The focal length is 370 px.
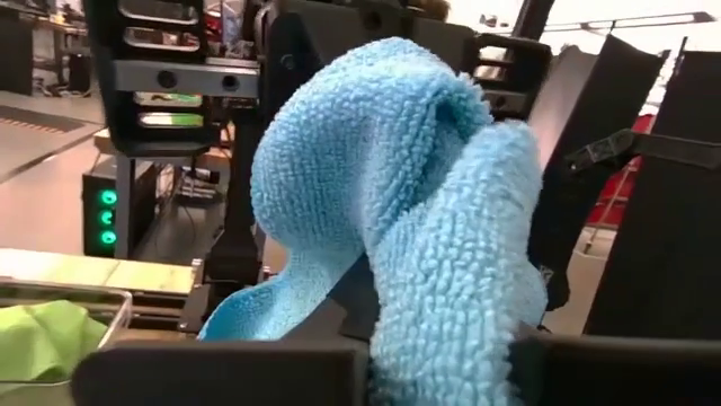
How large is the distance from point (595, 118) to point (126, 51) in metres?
2.435

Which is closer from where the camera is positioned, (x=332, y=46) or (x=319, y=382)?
(x=319, y=382)

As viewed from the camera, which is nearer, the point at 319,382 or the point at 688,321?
the point at 319,382

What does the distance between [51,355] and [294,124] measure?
459mm

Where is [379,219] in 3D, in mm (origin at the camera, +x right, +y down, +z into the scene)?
(4, 3, 80)

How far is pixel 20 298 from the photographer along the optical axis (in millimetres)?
554

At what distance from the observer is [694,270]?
1.516 meters

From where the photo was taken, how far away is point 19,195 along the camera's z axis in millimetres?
2396

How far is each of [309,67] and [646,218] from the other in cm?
215.5

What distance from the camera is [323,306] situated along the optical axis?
0.070 m

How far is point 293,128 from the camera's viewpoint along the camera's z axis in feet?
0.303

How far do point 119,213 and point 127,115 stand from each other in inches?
69.63

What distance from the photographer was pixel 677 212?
160.1cm

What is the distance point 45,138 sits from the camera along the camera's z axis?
329.2 centimetres

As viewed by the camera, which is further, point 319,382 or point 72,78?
point 72,78

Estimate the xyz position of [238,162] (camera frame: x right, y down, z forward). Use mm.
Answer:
(-176, -61, 514)

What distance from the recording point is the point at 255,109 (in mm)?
146

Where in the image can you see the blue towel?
[434, 340]
